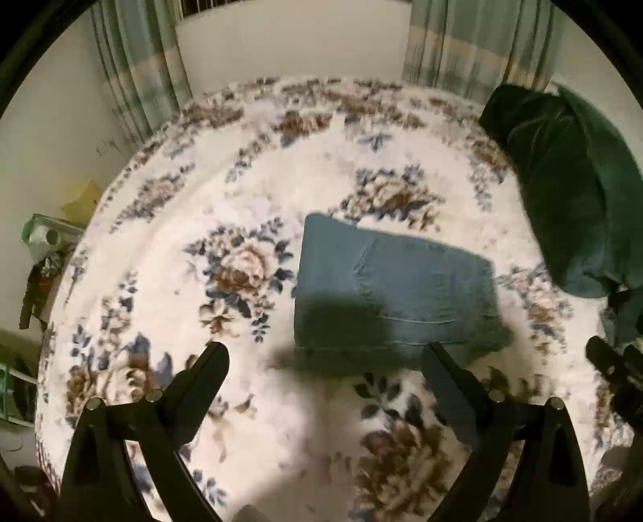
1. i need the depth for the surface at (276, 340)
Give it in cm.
That's 36.9 cm.
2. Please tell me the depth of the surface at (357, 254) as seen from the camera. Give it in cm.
Around 42.5 cm.
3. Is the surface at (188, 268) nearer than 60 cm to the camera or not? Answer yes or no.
Yes
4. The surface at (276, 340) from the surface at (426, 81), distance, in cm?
Around 155.1 cm, point to point.
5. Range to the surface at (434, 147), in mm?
It's 654 mm away.
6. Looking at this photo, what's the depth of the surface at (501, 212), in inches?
About 20.8 in.
